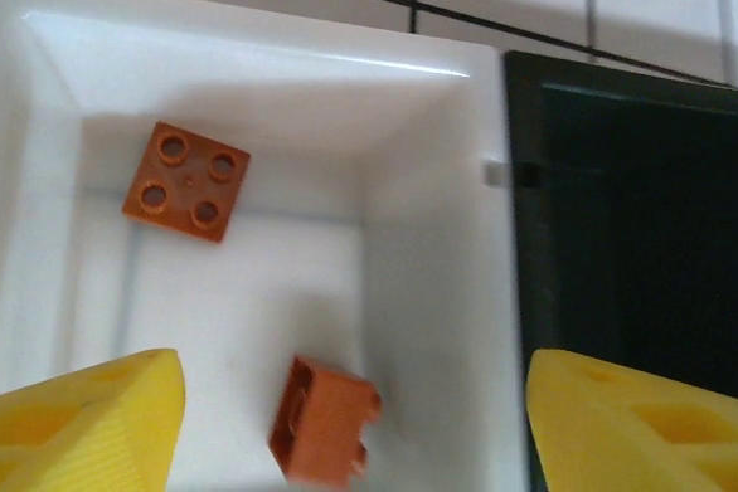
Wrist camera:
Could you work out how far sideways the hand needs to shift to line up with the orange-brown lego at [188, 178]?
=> left: 5.1 centimeters
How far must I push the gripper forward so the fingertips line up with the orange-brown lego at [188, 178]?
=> approximately 7.3 centimeters
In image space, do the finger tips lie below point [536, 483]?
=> no
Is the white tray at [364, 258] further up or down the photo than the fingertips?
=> up
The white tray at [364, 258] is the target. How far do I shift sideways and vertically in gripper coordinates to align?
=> right: 0.5 centimeters, down: 3.2 centimeters
